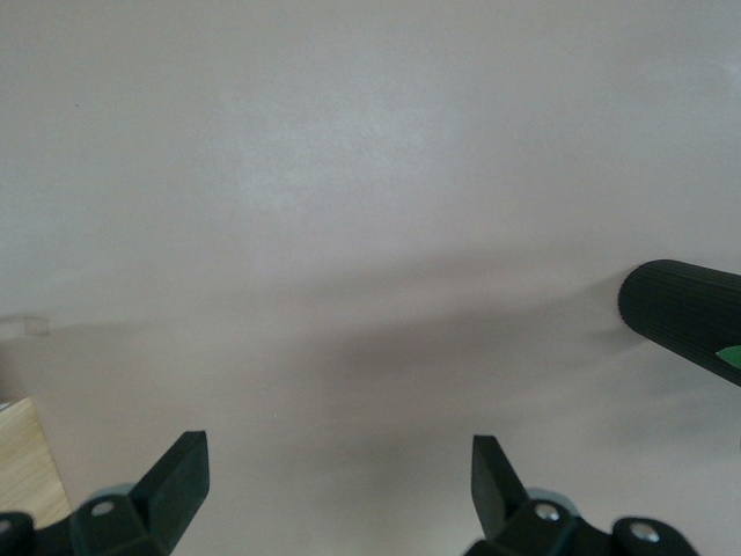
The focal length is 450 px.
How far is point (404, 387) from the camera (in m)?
0.542
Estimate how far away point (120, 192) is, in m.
0.496
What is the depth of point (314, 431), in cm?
55.0
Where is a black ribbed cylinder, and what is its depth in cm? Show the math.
Pixel: (683, 306)
Endpoints: (673, 351), (713, 270)
Size in the image = √((713 - 673)² + (351 - 270)²) = 90 px
Actual size ≈ 8.8 cm
Depth = focal length × actual size / size in the image = 450 × 8.8 / 90 = 44.0 cm
